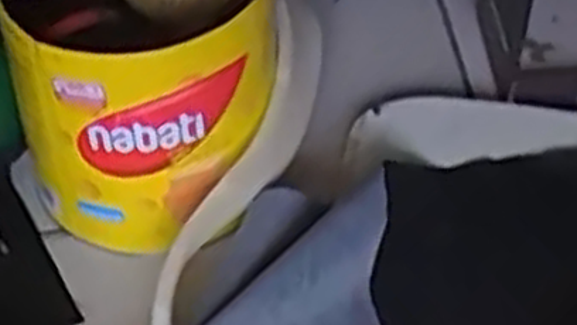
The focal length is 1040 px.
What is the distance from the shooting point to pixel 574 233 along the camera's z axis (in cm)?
58.9

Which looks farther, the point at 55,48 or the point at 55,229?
the point at 55,229

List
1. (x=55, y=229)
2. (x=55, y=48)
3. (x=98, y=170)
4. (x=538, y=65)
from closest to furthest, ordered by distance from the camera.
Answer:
(x=55, y=48) → (x=98, y=170) → (x=55, y=229) → (x=538, y=65)

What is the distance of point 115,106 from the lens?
503 mm

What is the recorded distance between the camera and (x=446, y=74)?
69.8 centimetres

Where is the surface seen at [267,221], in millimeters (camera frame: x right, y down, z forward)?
(-11, 32, 570)

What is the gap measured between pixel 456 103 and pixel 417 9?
0.393ft

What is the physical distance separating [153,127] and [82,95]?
3.9cm

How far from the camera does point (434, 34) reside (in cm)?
72.5

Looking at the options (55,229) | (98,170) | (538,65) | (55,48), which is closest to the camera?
(55,48)

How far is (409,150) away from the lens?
62.7cm

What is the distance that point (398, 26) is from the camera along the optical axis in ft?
2.469

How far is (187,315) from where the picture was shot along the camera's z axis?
54.0 cm

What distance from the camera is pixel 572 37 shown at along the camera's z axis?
70.9 centimetres

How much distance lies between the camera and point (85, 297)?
0.580 metres

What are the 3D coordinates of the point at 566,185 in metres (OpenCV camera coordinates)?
(0.163, 0.014, 0.607)

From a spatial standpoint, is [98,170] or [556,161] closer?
[98,170]

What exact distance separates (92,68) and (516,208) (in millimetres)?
259

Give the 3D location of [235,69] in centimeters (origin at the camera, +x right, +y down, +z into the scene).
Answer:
(-2.6, -4.6, 51.9)

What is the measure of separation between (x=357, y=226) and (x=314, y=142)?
121 mm

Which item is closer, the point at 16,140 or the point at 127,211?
the point at 127,211

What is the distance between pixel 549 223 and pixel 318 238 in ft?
0.477

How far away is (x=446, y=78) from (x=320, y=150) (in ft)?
0.358
